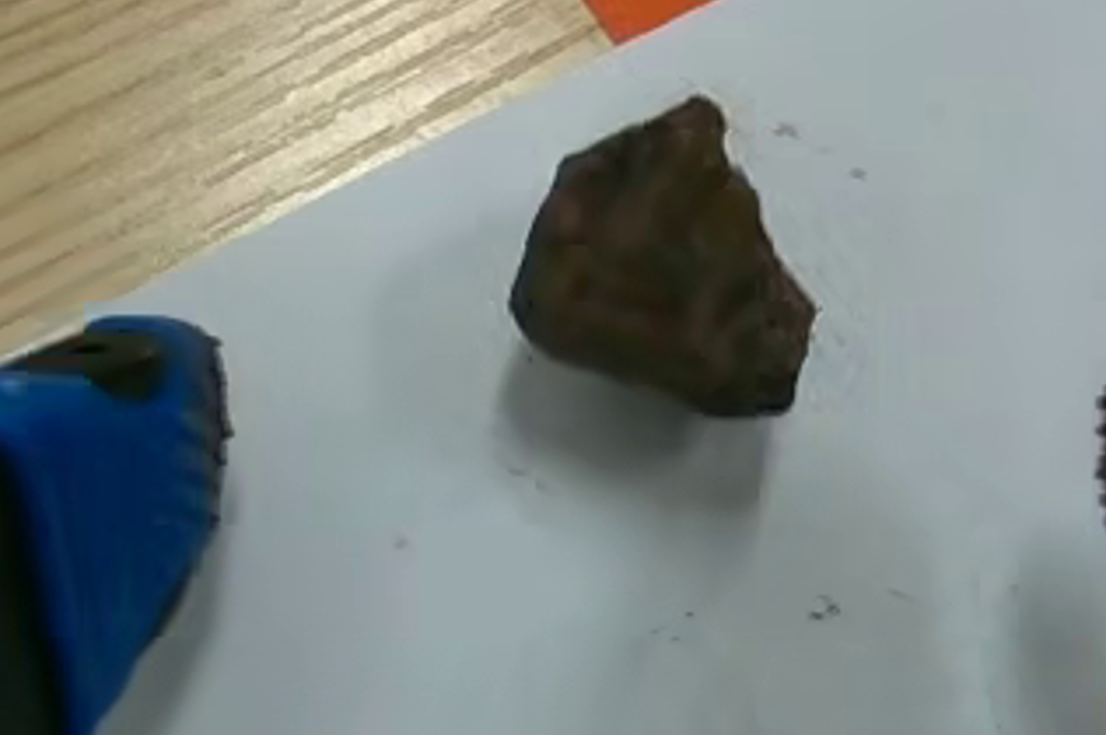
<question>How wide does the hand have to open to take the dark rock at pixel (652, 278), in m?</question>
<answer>0.021m.</answer>
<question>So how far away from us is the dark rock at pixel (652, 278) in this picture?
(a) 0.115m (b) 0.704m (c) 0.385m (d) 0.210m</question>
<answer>(a) 0.115m</answer>
